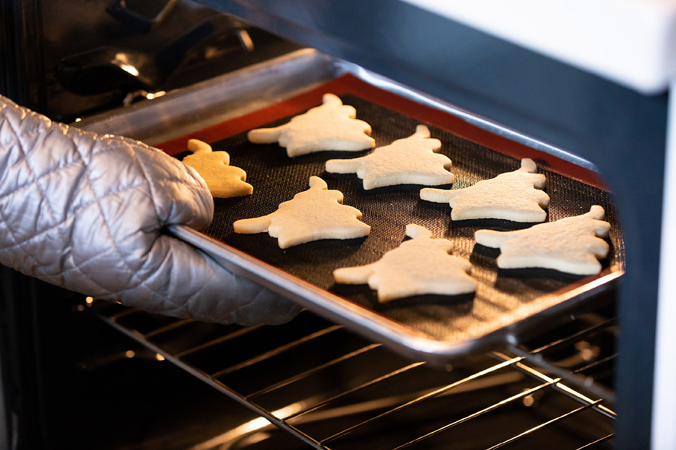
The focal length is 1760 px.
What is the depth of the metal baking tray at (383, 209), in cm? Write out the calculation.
Edges: (119, 109), (596, 301)
True size: about 36.1 cm
Size in pixels = sqrt((596 - 119)^2 + (301 - 109)^2) = 514 px
Distance from the camera = focal length * true size / size in pixels = 1760 * 36.1 / 514 = 123.6 cm
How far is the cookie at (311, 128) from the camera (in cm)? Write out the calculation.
Edges: (248, 137), (370, 126)
True size: about 9.3 cm
Size in pixels = sqrt((370 - 248)^2 + (137 - 126)^2) = 122 px
Distance from the camera = focal length * true size / size in pixels = 1760 * 9.3 / 122 = 134.2 cm
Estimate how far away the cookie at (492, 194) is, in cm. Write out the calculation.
Edges: (420, 196), (549, 197)
True size: about 9.0 cm
Size in pixels = sqrt((549 - 420)^2 + (197 - 196)^2) = 129 px
Distance from the camera = focal length * true size / size in pixels = 1760 * 9.0 / 129 = 122.8 cm
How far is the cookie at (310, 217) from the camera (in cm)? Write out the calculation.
Edges: (234, 231), (361, 213)
True size: about 8.8 cm
Size in pixels = sqrt((361 - 234)^2 + (231 - 213)^2) = 128 px
Distance from the camera = focal length * true size / size in pixels = 1760 * 8.8 / 128 = 121.0 cm
